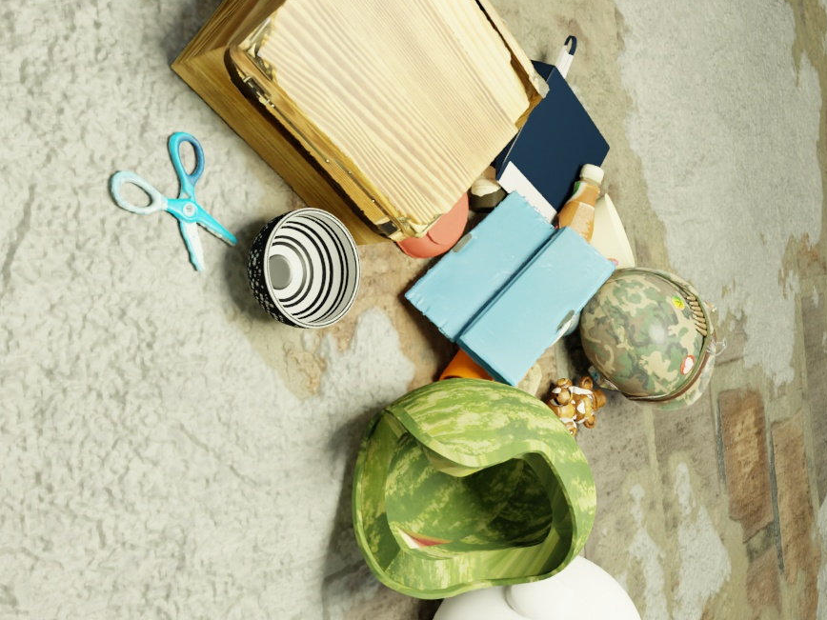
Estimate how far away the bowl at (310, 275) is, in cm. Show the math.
Edges: (303, 208), (303, 328)
Real size ≈ 12.2 cm
Size in the image = 328 - 208 = 120 px
Focal length ≈ 870 px
Depth = focal length · real size / size in the image = 870 · 12.2 / 120 = 88.5 cm
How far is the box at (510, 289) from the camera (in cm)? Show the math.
Edges: (575, 230), (460, 350)
Real size ≈ 20.5 cm
Size in the image = √((575 - 460)² + (350 - 230)²) = 166 px
Depth = focal length · real size / size in the image = 870 · 20.5 / 166 = 107.4 cm
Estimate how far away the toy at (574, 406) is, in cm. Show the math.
Edges: (556, 380), (595, 426)
Real size ≈ 8.7 cm
Size in the image = √((595 - 556)² + (426 - 380)²) = 60 px
Depth = focal length · real size / size in the image = 870 · 8.7 / 60 = 126.1 cm
